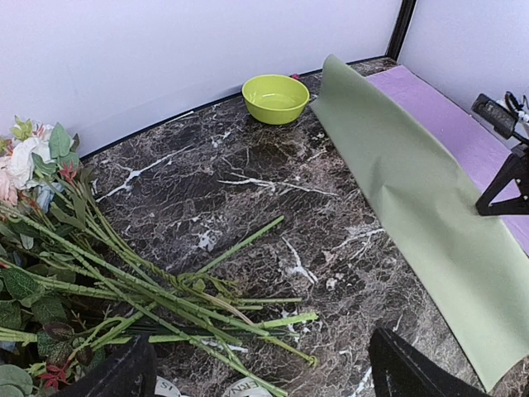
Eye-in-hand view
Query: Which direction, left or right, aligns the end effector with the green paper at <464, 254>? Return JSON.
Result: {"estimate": "right"}
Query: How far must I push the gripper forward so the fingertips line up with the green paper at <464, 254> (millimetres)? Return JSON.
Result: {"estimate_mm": 173}
